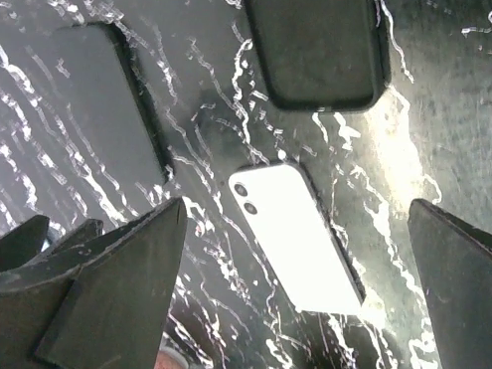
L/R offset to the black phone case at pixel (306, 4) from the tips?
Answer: right by 0.5 cm
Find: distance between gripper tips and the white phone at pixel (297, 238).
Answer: 16.6 cm
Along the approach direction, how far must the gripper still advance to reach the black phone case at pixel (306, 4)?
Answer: 12.5 cm
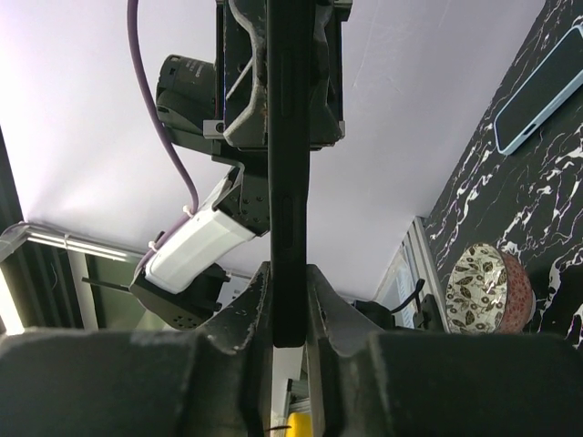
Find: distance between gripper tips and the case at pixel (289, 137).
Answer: 6.0 cm
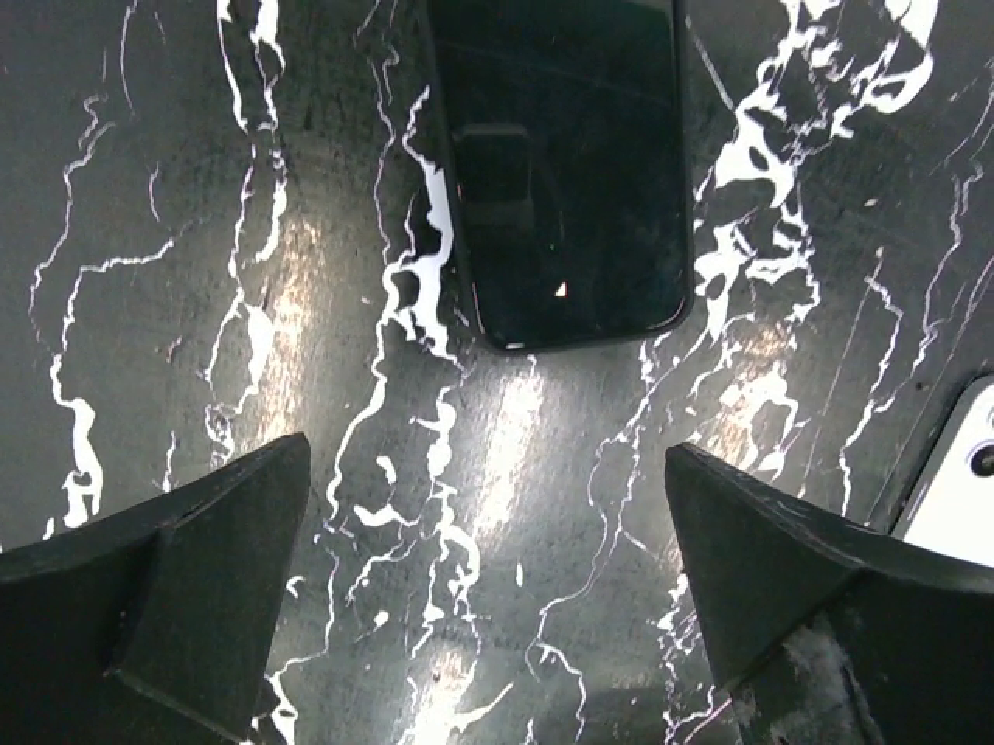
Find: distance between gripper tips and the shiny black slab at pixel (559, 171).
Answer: 9.8 cm
